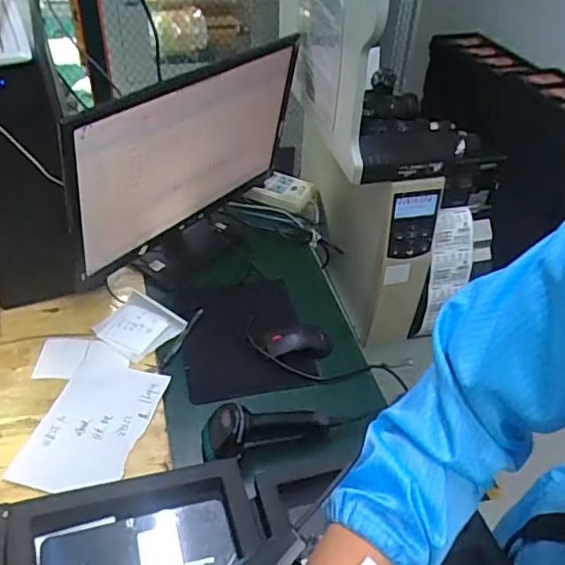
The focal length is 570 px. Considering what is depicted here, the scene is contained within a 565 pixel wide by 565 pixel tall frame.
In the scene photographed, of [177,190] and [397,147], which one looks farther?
[177,190]

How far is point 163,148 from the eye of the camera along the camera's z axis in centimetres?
89.0

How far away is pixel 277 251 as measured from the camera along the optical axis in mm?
1132

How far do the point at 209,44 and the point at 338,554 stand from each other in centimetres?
167.8

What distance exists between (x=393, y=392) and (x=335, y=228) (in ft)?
1.214

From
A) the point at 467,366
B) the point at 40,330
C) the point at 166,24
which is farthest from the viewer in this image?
the point at 166,24

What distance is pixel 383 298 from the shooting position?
40.64 inches

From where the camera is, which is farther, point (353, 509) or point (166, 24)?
point (166, 24)

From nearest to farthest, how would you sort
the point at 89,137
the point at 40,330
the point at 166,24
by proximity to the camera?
the point at 89,137
the point at 40,330
the point at 166,24

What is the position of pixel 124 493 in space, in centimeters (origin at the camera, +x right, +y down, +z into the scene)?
(-15.6, 20.8, 55.7)

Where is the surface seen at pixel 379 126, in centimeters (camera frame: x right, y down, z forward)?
(15.8, -25.4, 92.0)

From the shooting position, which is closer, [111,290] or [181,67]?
[111,290]

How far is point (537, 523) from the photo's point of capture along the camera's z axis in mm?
535

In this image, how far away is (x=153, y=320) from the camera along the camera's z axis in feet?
3.083

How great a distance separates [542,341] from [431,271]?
2.184 ft

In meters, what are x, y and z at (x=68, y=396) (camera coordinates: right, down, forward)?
(-0.312, 0.166, 0.824)

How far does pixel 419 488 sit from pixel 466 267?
2.279 feet

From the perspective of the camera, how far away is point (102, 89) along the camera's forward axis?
3.946ft

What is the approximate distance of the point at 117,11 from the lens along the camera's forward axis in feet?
4.528

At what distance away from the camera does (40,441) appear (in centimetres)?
77.1

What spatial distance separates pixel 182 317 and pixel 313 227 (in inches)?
15.75

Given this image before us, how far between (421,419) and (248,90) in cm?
74.2

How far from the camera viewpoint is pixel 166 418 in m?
0.809
